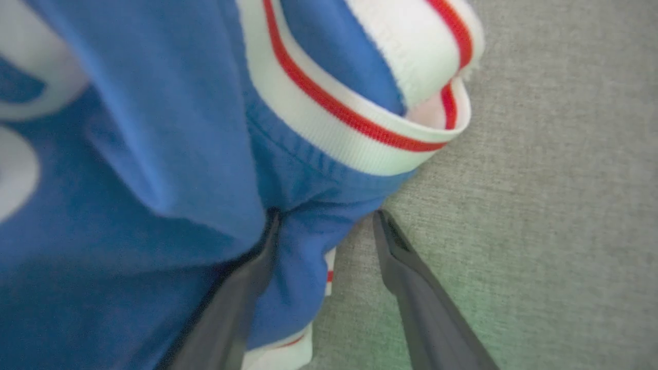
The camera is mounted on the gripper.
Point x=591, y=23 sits 102 mm from the camera.
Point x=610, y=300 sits 82 mm from the camera.
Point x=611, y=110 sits 95 mm from the camera.
